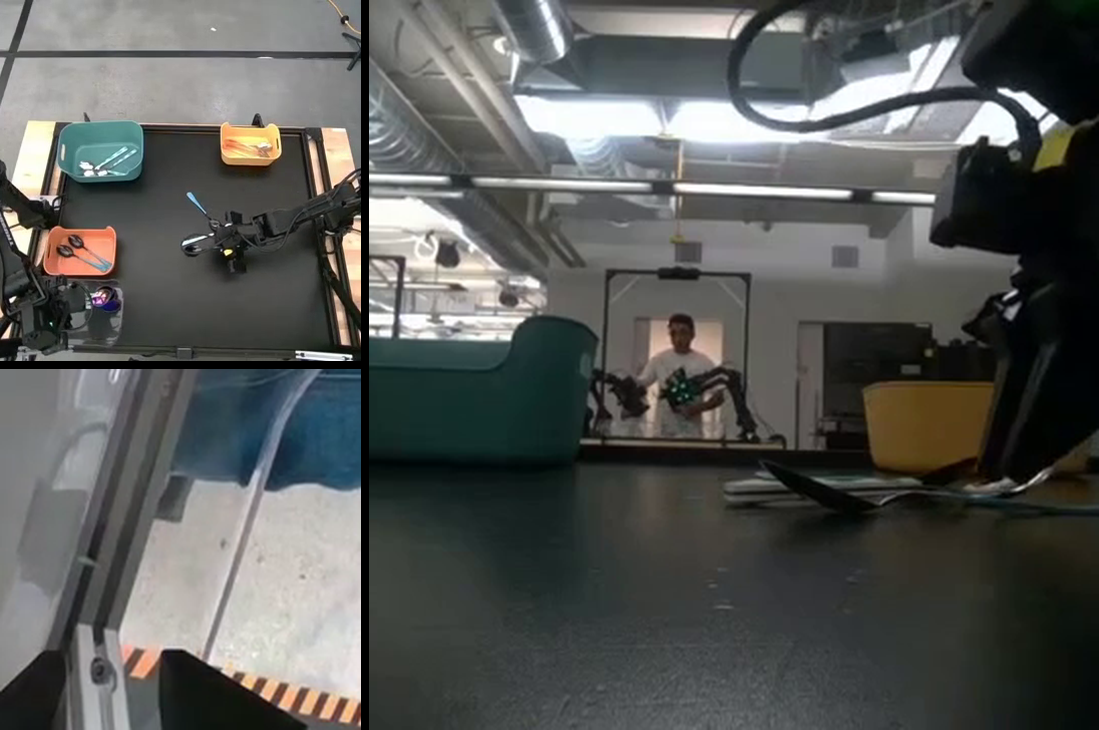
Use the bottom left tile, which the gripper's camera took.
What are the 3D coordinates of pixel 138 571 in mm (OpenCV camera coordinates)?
(-18, 9, 256)

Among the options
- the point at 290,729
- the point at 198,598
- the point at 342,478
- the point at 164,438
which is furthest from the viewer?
the point at 342,478

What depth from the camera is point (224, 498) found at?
27.2 centimetres

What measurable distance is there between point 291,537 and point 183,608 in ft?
3.423

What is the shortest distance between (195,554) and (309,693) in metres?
1.209

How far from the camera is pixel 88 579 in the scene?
9.64 inches

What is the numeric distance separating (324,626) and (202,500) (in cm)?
117.1

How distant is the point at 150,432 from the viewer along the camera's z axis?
246 mm

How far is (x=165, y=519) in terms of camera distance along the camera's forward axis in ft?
0.847

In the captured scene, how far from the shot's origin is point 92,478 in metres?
0.237

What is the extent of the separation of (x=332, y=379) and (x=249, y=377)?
0.226 meters

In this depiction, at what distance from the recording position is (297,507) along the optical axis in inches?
50.55

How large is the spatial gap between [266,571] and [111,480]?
105.8cm

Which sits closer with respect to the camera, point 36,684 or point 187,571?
point 36,684

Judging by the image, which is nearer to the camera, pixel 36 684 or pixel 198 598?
pixel 36 684

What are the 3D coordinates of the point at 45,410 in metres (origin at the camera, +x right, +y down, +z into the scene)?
(-0.049, -0.050, 0.222)

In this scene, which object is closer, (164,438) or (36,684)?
(36,684)

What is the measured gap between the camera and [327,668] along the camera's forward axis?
1.420 meters

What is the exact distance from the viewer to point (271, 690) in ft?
4.439

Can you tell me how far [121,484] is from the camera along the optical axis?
0.244m

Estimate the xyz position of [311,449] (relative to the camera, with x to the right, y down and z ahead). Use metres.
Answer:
(0.094, -0.075, 0.501)

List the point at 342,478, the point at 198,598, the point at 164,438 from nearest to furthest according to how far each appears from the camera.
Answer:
the point at 164,438 < the point at 198,598 < the point at 342,478

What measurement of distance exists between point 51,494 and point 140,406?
4.8 cm
